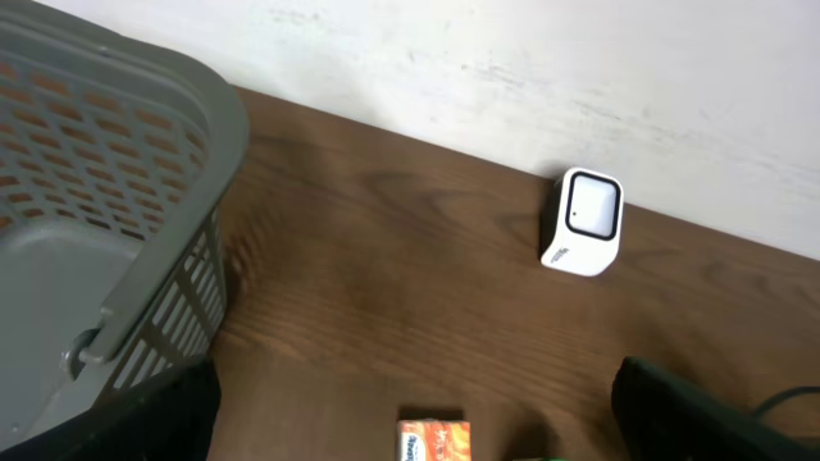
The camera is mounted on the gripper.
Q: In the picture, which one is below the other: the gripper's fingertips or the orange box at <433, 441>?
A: The orange box at <433, 441> appears below the gripper's fingertips in the picture.
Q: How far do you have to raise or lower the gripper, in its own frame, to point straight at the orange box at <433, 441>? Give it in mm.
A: Move the gripper 290 millimeters down.
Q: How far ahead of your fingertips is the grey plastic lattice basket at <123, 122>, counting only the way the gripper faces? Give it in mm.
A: Around 223 millimeters forward.
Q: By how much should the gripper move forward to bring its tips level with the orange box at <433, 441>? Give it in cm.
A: Roughly 20.2 centimeters.
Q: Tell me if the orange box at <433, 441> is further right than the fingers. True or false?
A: true
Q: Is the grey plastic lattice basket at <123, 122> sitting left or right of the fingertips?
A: Left, as far as I can tell.
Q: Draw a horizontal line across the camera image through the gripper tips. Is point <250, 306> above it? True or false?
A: True.
